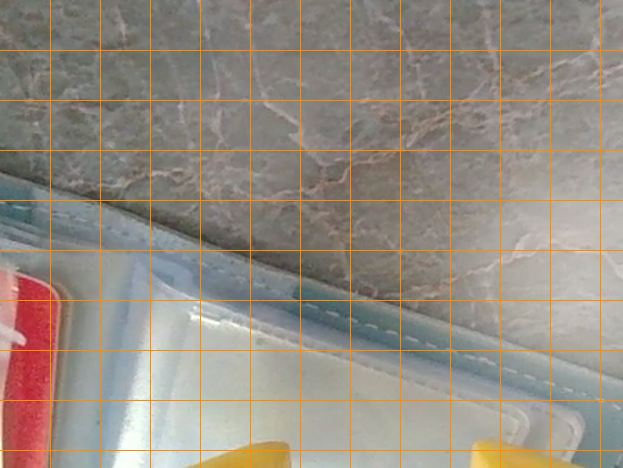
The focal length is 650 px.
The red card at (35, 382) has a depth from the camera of 11.0 cm.
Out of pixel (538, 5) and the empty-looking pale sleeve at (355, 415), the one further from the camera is the empty-looking pale sleeve at (355, 415).
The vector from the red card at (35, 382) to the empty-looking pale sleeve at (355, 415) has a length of 5.2 cm.
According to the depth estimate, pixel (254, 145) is 9.5 cm from the camera.
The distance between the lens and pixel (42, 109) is 10.1 cm.
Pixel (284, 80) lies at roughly 9.0 cm from the camera.
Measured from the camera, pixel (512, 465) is 7.9 cm away.
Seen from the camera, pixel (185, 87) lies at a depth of 9.4 cm.
